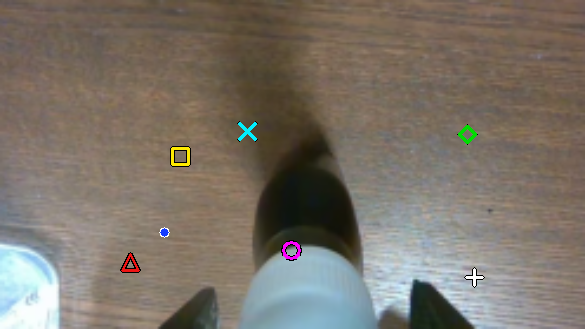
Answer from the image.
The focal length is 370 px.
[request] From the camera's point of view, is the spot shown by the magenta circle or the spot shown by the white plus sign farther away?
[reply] the spot shown by the white plus sign
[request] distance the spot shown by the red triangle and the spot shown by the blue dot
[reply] 2.6 cm
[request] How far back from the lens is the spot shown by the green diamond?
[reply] 17.8 cm
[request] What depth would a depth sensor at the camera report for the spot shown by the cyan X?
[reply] 18.1 cm
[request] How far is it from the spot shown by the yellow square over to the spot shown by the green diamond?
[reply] 14.0 cm
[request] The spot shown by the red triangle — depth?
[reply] 19.6 cm
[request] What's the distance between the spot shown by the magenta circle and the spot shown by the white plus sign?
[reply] 14.5 cm
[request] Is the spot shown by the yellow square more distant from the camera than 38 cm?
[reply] no
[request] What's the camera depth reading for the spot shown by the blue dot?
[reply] 19.2 cm
